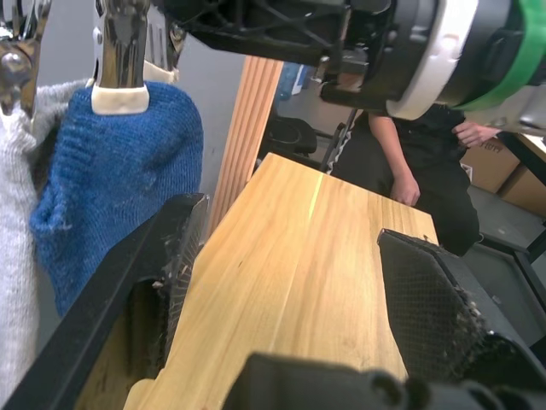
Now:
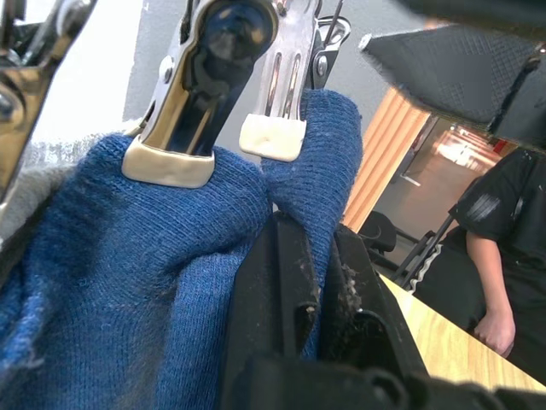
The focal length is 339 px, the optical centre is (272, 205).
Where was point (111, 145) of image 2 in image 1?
[81, 94]
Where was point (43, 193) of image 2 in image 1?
[48, 130]
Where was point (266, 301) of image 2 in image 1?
on the gripper
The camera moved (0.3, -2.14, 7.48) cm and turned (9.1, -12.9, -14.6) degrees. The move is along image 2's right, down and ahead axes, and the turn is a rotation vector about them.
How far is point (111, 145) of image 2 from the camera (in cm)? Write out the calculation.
In image 1: (81, 94)
Lens distortion: small
With the camera's turn undone = (81, 94) rotated by (-9.1, 12.9, 14.6) degrees = (199, 128)
Parallax in x = 199 − 111 = 88 px
Pixels from centre = 199 − 272 = -73 px
Depth = (focal length × move right − pixels from centre × move ahead) ÷ parallax = (339 × 0.3 − (-73) × 7.48) ÷ 88 = (101.7 − (-546.04)) ÷ 88 = 647.74 ÷ 88 = 7.4 cm
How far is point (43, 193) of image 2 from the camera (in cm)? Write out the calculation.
In image 1: (48, 130)
Lens distortion: small
With the camera's turn undone = (48, 130) rotated by (-9.1, 12.9, 14.6) degrees = (165, 152)
Parallax in x = 165 − 43 = 122 px
Pixels from centre = 165 − 272 = -107 px
Depth = (focal length × move right − pixels from centre × move ahead) ÷ parallax = (339 × 0.3 − (-107) × 7.48) ÷ 122 = (101.7 − (-800.36)) ÷ 122 = 902.06 ÷ 122 = 7.4 cm
